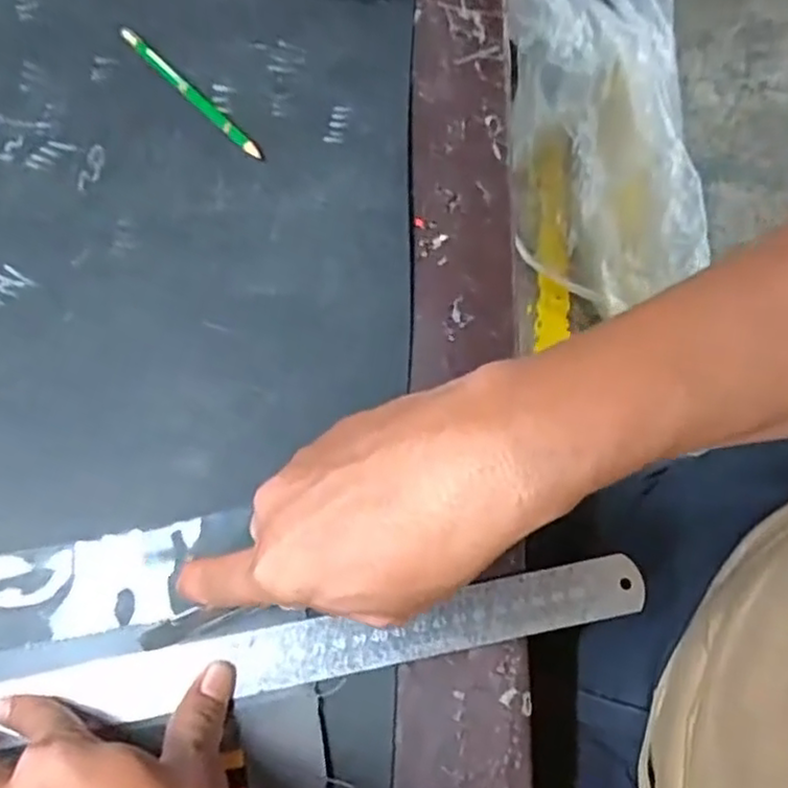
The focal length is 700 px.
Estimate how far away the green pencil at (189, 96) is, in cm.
44.4
